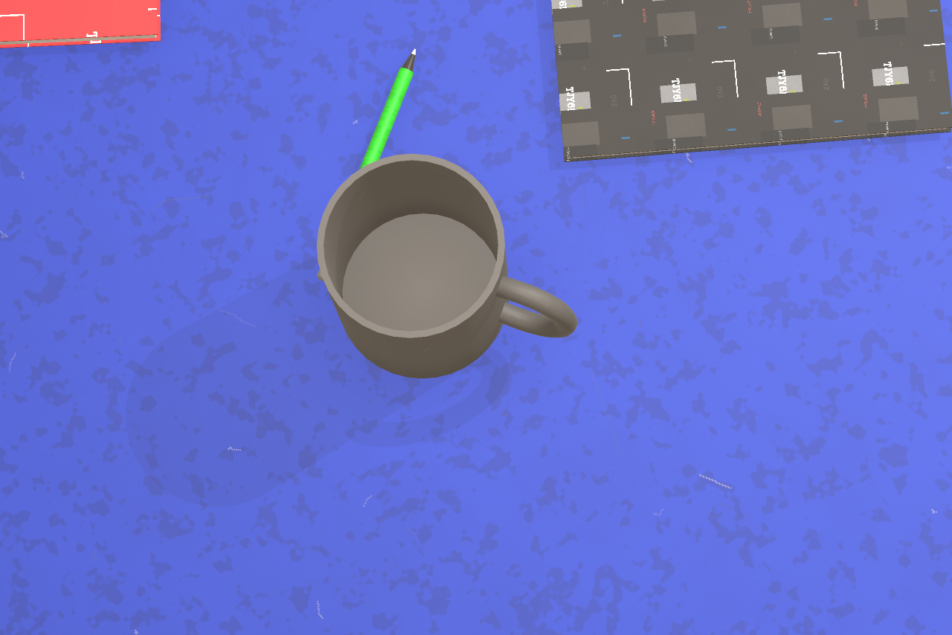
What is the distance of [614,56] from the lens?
1.31 metres

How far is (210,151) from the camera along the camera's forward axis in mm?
1316

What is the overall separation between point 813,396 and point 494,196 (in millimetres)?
181

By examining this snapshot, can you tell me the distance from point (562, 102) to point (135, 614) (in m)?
0.32

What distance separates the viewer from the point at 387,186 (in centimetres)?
123.8

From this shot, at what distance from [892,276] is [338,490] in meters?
0.28

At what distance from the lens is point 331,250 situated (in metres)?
1.23

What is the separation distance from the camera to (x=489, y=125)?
1.31 m

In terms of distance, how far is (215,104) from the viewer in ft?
4.33

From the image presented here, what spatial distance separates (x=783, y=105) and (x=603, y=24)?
0.314ft

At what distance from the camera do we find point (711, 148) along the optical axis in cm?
130.8

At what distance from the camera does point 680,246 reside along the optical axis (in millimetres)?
1301

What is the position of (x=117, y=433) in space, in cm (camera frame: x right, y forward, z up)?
(-17.1, 129.2, -5.6)

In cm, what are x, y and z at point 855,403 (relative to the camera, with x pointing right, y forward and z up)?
(18.1, 128.5, -4.1)
